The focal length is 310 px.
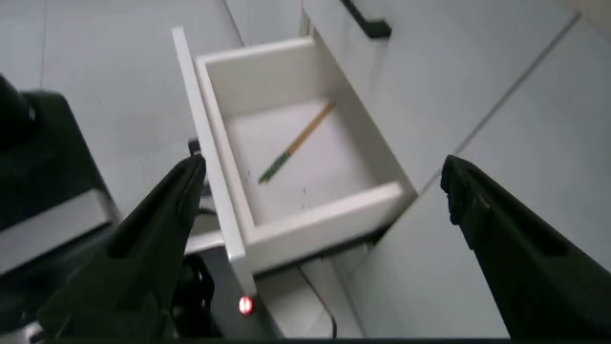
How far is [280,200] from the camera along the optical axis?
51.9 centimetres

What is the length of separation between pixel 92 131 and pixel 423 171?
1.128 m

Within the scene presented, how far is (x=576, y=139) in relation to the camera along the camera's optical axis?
0.173 meters

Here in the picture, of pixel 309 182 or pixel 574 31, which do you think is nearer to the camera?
pixel 574 31

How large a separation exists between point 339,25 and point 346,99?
0.228 metres

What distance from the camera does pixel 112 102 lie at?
3.623 feet

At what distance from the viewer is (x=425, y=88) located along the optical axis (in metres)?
0.285

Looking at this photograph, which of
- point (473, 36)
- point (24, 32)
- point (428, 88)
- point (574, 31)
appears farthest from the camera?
point (24, 32)

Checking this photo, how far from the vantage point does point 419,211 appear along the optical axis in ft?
1.144

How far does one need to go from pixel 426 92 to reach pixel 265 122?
36.3 cm

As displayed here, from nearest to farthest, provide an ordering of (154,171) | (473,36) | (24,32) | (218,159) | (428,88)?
(473,36) → (428,88) → (218,159) → (154,171) → (24,32)

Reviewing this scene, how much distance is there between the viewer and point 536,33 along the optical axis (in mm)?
180

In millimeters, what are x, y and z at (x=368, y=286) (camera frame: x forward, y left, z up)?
(568, -120, -210)

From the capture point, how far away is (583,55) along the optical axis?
159mm

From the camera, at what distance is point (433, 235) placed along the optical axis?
1.100ft

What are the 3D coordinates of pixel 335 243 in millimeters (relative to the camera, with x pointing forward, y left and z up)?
(463, -48, -106)

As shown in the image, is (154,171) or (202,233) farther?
(154,171)

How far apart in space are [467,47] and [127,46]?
135.8 cm

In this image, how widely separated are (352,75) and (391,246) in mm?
242

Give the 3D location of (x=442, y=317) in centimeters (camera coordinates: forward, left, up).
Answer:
(36.2, -16.4, -17.2)

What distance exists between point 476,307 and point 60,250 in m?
0.439

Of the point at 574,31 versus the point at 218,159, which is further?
the point at 218,159

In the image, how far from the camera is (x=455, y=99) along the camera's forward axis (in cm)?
25.4
